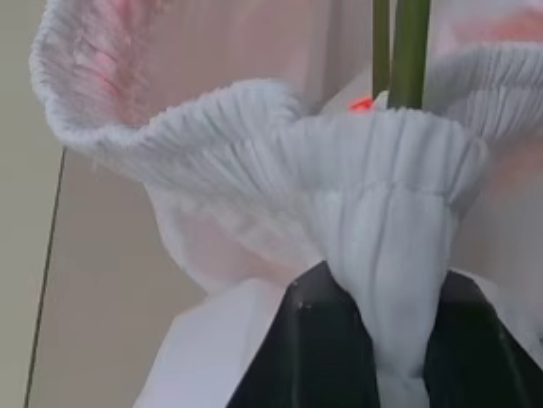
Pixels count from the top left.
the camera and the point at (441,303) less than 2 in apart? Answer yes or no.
No
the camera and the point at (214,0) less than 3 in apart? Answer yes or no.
No
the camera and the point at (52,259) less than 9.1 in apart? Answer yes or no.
No
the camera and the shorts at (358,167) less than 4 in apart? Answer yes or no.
Yes
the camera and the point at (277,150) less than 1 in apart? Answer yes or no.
No
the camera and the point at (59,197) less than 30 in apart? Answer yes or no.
Yes
